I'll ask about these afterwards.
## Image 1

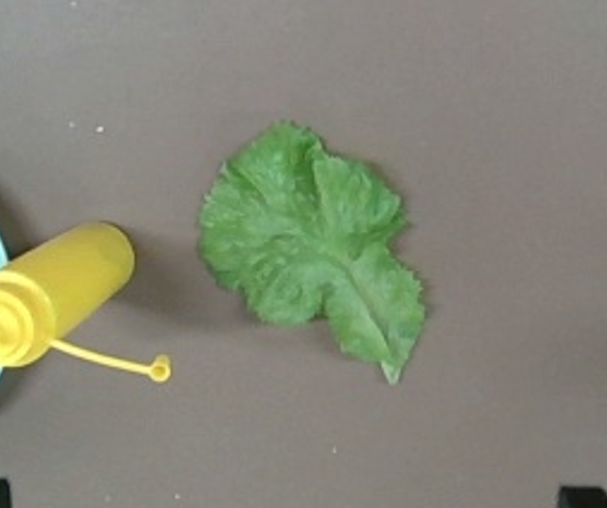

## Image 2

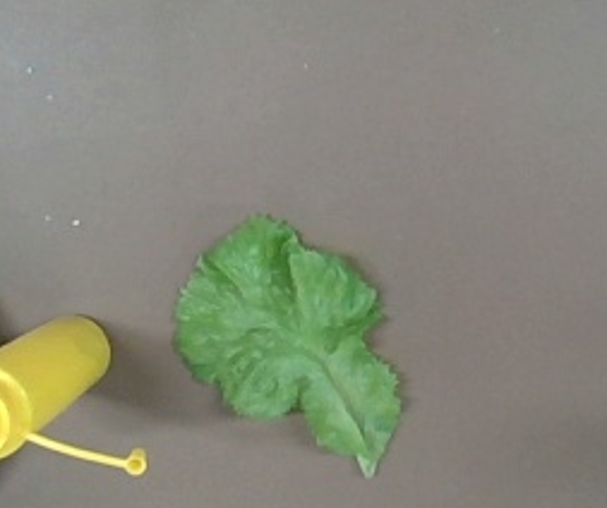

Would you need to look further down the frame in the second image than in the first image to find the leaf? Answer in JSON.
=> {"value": "yes"}
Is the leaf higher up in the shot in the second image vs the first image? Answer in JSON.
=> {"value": "no"}
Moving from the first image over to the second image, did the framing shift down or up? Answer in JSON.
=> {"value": "up"}
